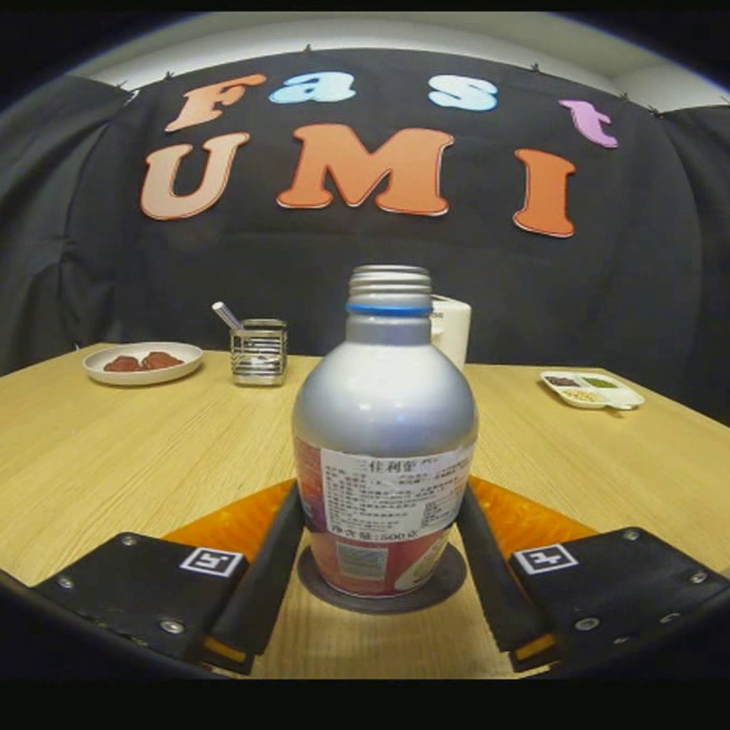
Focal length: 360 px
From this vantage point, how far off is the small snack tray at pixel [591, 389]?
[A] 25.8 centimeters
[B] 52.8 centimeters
B
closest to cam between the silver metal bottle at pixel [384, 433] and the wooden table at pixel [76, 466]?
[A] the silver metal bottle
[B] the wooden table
A
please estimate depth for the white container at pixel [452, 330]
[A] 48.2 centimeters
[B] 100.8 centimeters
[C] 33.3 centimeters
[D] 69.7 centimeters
A
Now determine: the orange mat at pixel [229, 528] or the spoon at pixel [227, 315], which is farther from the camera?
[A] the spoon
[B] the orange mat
A
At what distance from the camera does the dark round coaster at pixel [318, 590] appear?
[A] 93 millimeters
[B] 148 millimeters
B
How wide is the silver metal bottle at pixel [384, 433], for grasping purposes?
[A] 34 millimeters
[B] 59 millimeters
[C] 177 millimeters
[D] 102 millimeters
B
